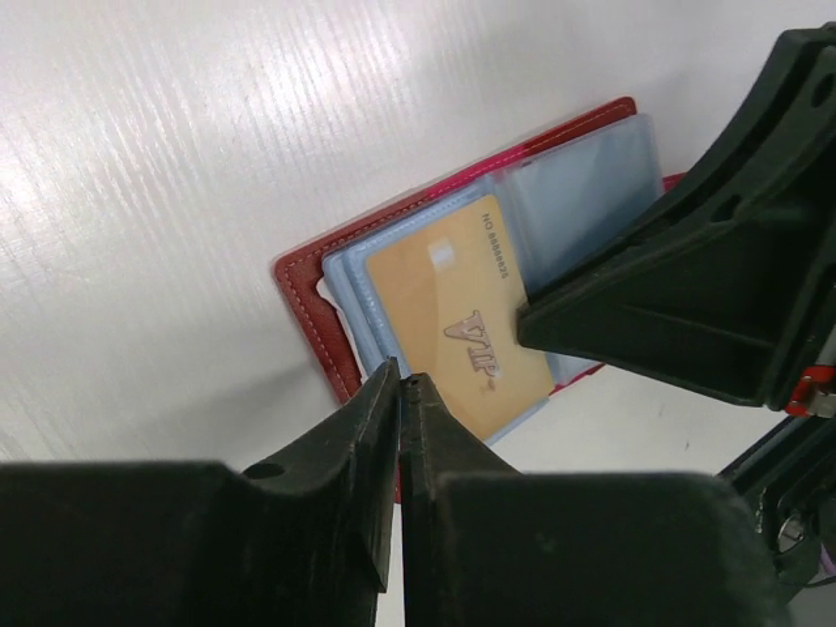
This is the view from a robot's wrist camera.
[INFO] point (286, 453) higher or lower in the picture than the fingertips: lower
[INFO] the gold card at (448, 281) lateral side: right
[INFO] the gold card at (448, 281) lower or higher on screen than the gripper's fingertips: higher
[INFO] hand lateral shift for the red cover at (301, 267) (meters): left: 0.03
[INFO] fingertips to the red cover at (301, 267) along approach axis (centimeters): 4
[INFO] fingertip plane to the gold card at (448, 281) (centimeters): 4
